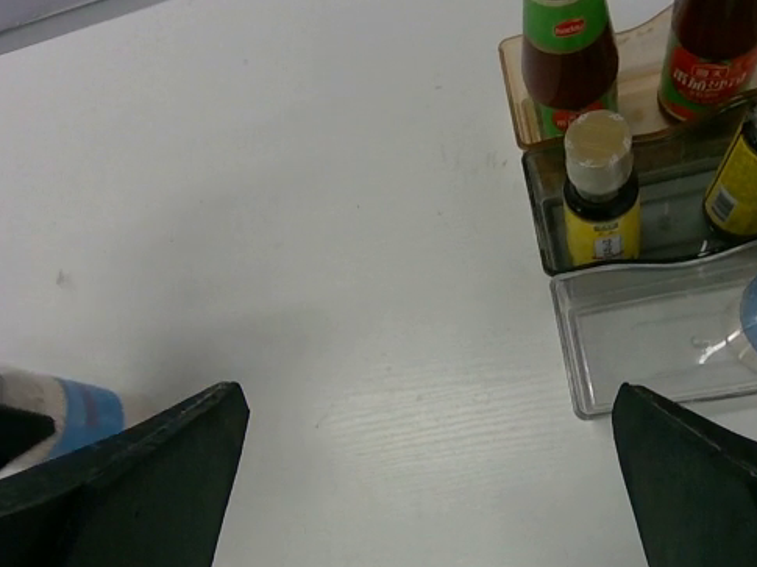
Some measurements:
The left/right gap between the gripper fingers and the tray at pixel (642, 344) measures 5 in right.
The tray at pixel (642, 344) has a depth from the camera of 15 in.
